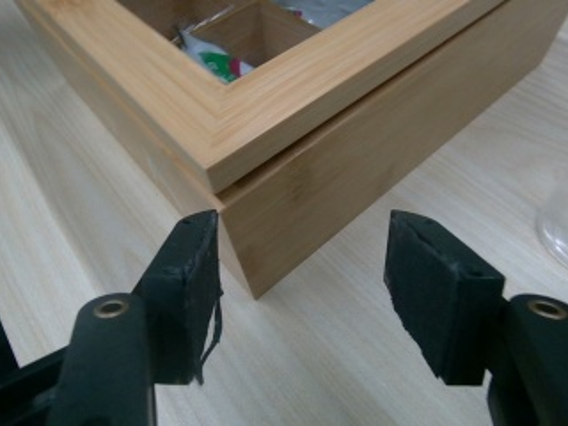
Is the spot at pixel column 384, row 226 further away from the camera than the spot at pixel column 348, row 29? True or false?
True.
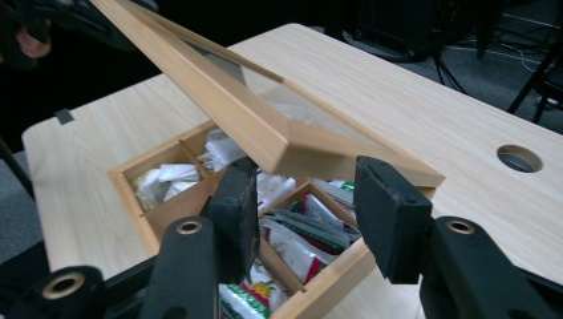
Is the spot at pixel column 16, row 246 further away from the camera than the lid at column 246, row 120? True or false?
True.
